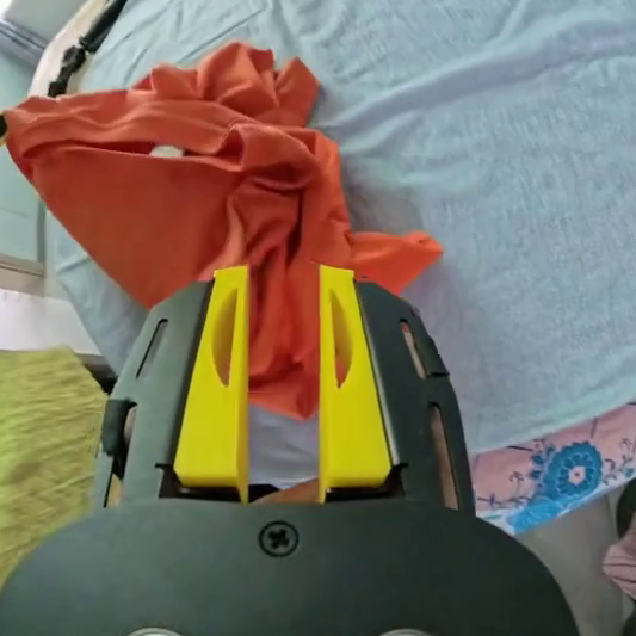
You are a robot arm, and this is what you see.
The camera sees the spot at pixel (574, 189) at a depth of 19.7 centimeters.
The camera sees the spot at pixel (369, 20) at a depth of 26.7 centimeters.
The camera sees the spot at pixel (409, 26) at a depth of 25.0 centimeters.
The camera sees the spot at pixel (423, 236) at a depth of 22.2 centimeters.
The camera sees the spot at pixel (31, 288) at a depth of 189.7 centimeters.
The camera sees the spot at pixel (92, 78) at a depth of 48.9 centimeters.
